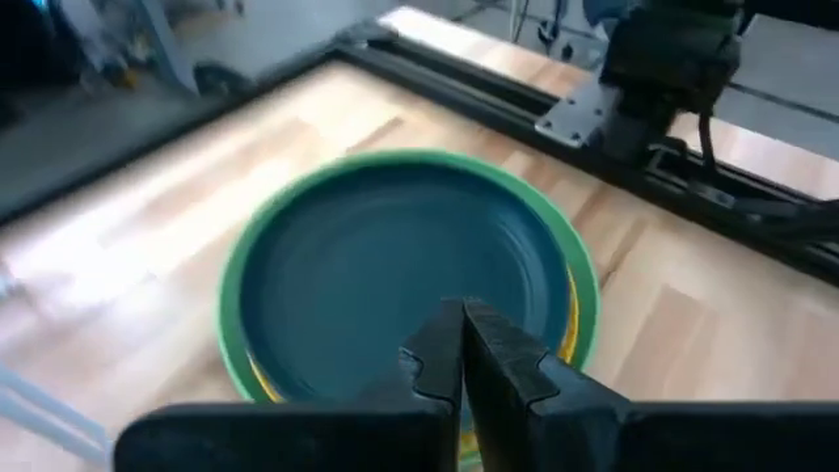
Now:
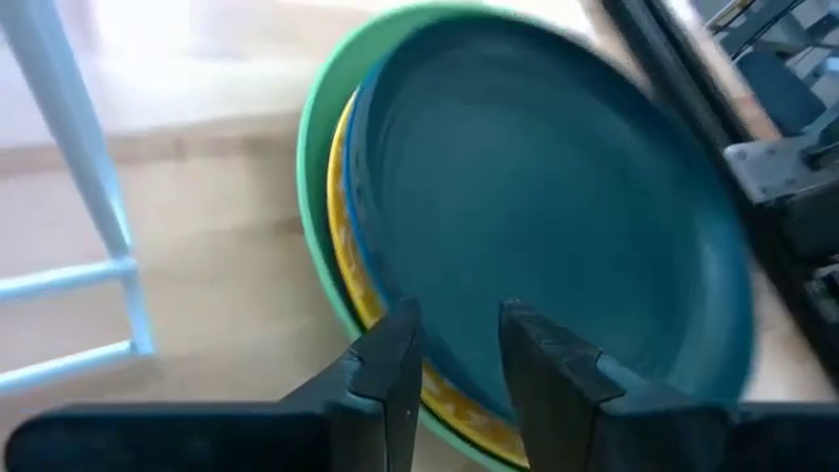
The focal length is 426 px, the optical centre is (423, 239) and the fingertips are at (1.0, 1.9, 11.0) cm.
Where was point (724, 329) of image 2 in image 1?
[542, 277]
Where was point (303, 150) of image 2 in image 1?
[226, 353]
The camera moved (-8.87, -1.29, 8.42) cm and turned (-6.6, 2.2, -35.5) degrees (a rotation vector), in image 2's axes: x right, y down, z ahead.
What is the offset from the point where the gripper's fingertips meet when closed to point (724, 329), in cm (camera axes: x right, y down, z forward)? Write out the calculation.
Same point in image 1: (542, 277)
Lens distortion: small
With the camera's turn undone = (542, 277) rotated by (6.6, -2.2, 35.5) degrees = (496, 287)
Shift in x = 496 - 724 = -228 px
Pixels from centre = 496 - 423 = 73 px
Depth = (focal length * move right - pixels from centre * move ahead) / shift = (426 * (-8.87) - 73 * 8.42) / (-228) = (-3778.62 - 614.66) / (-228) = -4393.28 / (-228) = 19.3 cm
Right of the camera: about 13.8 cm
Down from the camera: about 4.1 cm
Offset = (right, down, depth) - fingertips = (13.8, 4.1, 19.3) - (1.0, 1.9, 11.0) = (12.8, 2.2, 8.3) cm
Between the fingers? no
